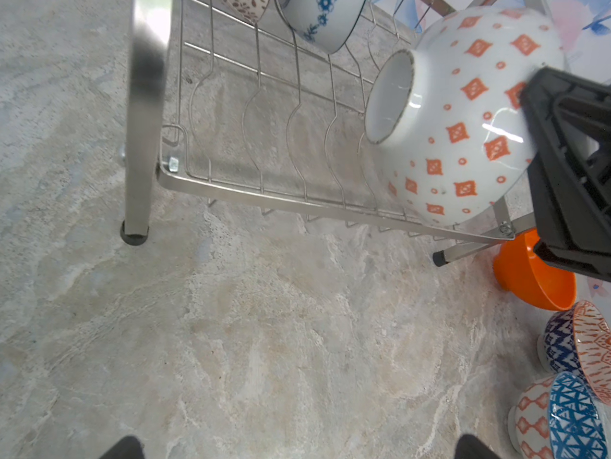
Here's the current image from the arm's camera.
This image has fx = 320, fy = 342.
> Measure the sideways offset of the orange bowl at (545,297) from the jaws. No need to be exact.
27 centimeters right.
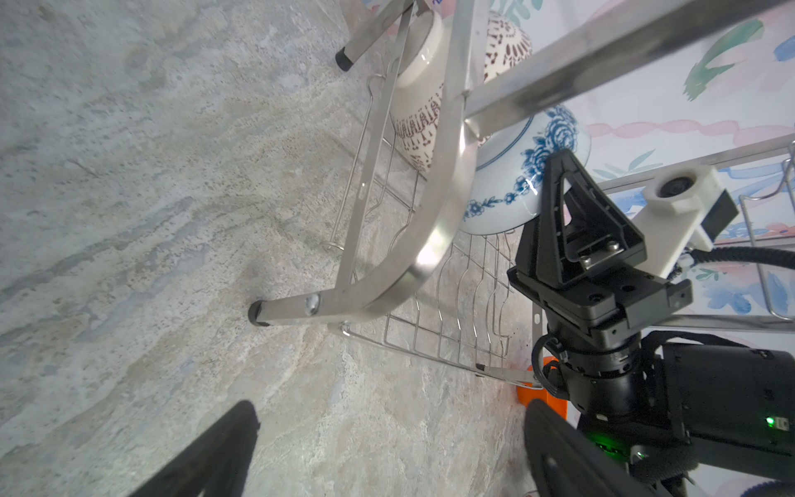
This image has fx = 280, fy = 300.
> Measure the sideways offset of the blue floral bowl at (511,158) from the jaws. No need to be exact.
8 centimeters right.
